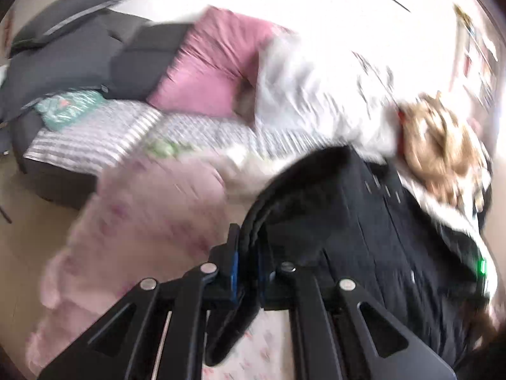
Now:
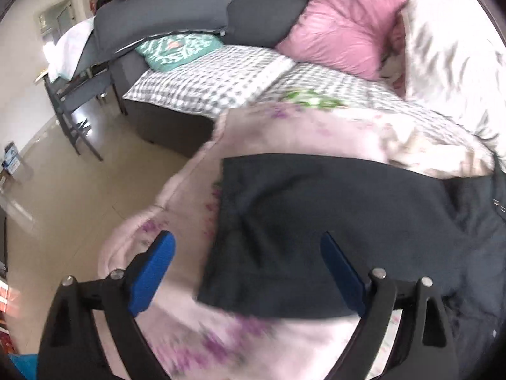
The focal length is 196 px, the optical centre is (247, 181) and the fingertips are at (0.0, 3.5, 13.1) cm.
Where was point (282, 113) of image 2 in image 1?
[143, 166]
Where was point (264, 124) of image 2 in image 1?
[130, 177]
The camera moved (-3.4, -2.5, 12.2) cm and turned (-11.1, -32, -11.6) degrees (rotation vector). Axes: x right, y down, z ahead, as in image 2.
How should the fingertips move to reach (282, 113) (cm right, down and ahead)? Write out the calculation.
In image 1: (143, 166)
Lens distortion: too large to triangulate
Depth ≈ 29.1 cm
Right of the camera ≈ 5.5 cm
Down from the camera ≈ -10.8 cm
Offset = (right, down, depth) − fingertips = (5.5, -10.8, 29.1) − (0.0, 3.5, 13.1) = (5.5, -14.3, 16.0) cm
Between the fingers? no
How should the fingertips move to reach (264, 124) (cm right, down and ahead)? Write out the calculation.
In image 1: (130, 177)
Lens distortion: too large to triangulate
Depth ≈ 28.7 cm
Right of the camera ≈ 2.6 cm
Down from the camera ≈ -8.7 cm
Offset = (right, down, depth) − fingertips = (2.6, -8.7, 28.7) − (0.0, 3.5, 13.1) = (2.6, -12.2, 15.6) cm
Between the fingers? no
